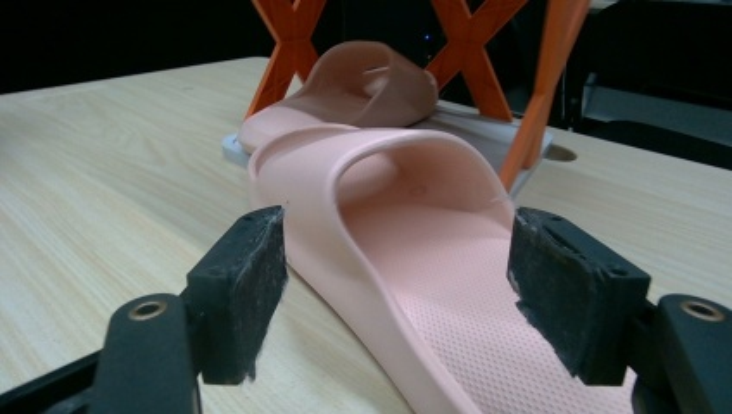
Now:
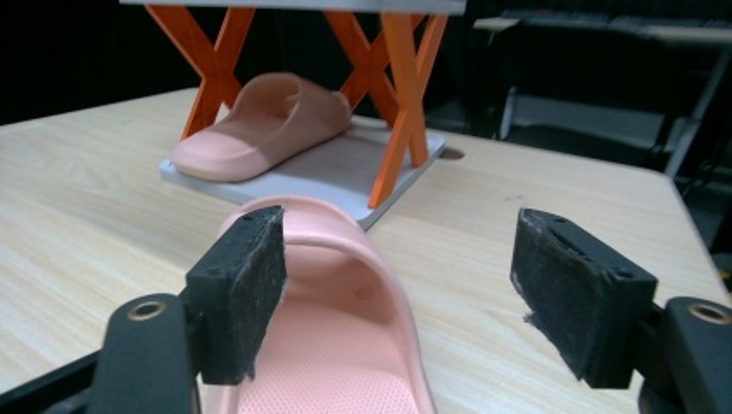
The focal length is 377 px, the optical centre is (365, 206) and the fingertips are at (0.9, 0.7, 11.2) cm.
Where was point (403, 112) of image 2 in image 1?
[537, 102]
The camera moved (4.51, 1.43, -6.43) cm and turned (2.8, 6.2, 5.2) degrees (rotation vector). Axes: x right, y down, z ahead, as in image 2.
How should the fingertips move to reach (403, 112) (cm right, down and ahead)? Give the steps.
In image 1: (537, 102)
Lens distortion: small
Without the rotation = (537, 102) rotated by (-2.8, -6.2, -5.2) degrees = (479, 113)
Parallax in x = 479 - 403 = 76 px
Pixels from centre = 479 - 365 = 114 px
Depth = (focal length * move right - pixels from centre * move ahead) / parallax = (377 * 4.51 - 114 * (-6.43)) / 76 = (1700.27 - (-733.02)) / 76 = 2433.29 / 76 = 32.0 cm
Right of the camera = (x - centre x) * depth / focal length = (403 - 365) * 32.0 / 377 = 3.2 cm
Down from the camera = (y - centre y) * depth / focal length = (112 - 206) * 32.0 / 377 = -8.0 cm
From the fingertips = (right, down, depth) - fingertips = (3.2, -8.0, 32.0) - (0.9, 0.7, 11.2) = (2.3, -8.7, 20.8) cm
Is that point where the fingertips would close? no
